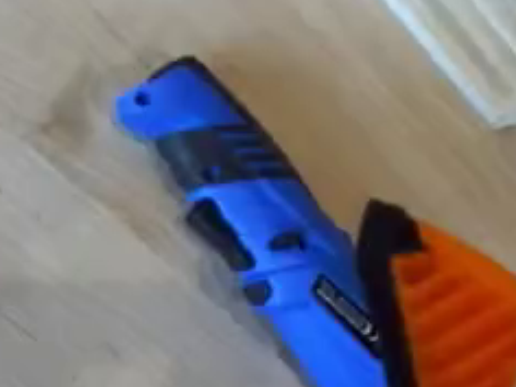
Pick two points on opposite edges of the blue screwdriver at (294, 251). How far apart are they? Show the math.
Actual size ≈ 5.0 cm
Edges: (241, 289), (334, 223)
Size in the image = sqrt((334 - 241)^2 + (289 - 223)^2) = 114 px
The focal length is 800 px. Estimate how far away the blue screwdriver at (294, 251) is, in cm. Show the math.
Depth = focal length * actual size / size in the image = 800 * 5.0 / 114 = 35.1 cm
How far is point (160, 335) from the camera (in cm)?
36.2
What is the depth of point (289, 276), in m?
0.342
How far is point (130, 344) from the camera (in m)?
0.356
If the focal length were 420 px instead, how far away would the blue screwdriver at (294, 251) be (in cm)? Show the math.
Depth = focal length * actual size / size in the image = 420 * 5.0 / 114 = 18.4 cm
